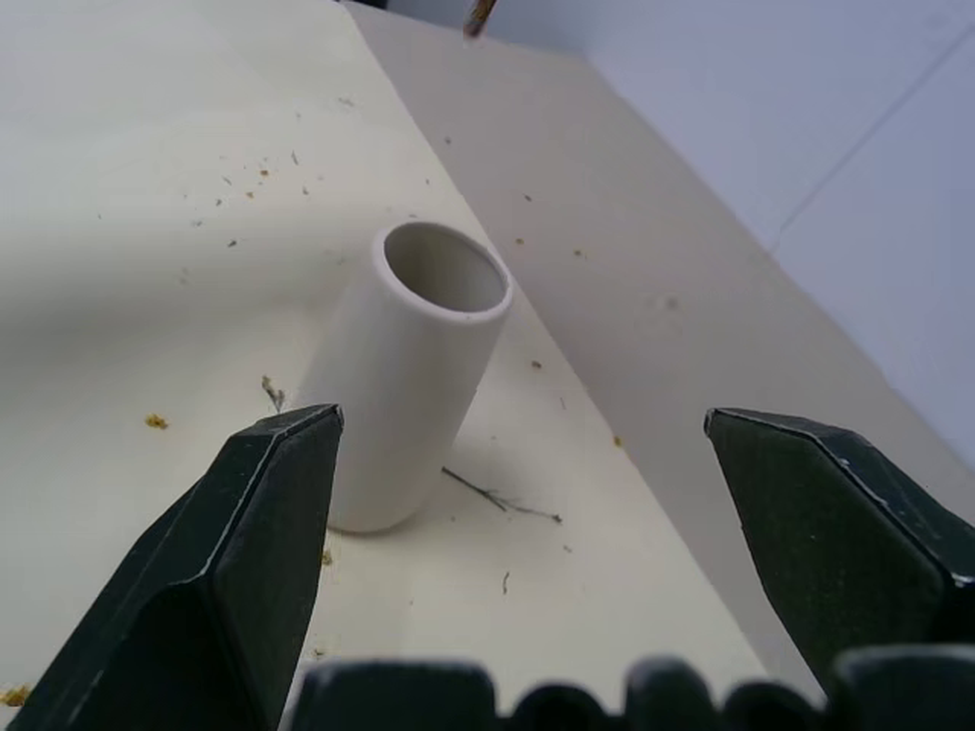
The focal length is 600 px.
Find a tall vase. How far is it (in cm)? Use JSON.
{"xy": [413, 383], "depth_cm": 23.0}
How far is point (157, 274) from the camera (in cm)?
34.2
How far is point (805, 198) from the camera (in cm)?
63.8
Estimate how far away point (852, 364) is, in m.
0.652
